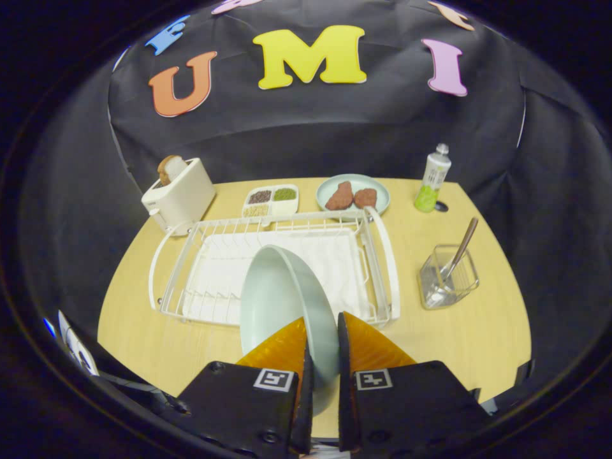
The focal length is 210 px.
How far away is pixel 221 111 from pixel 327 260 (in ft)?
2.15

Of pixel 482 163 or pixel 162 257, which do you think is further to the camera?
pixel 482 163

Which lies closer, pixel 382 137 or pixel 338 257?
pixel 338 257

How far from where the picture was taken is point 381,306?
10.81 inches

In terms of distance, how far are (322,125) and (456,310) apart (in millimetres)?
701

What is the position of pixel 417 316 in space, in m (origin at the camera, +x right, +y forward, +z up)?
(0.195, 0.294, -0.179)

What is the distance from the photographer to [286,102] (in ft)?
1.78

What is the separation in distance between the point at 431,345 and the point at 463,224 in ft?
1.27

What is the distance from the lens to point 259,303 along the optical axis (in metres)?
0.22

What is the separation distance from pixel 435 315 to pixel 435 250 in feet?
0.47

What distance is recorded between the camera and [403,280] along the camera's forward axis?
0.36 metres

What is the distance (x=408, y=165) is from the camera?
0.68 meters

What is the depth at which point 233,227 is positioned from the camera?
51.1 centimetres

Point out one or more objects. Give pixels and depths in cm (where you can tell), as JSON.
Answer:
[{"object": "white toaster", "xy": [179, 194], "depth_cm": 44.4}, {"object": "pale green plate", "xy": [278, 299]}, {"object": "green bottle", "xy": [433, 178], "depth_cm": 41.8}, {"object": "clear basket", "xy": [447, 284]}, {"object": "metal spoon", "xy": [463, 248], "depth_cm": 26.2}, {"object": "white wire dish rack", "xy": [384, 254]}]

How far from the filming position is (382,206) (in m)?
0.51

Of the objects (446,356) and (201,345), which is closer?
(446,356)

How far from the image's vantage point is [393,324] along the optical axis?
0.29 meters

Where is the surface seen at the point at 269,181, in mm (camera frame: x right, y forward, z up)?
(-131, 707, 196)
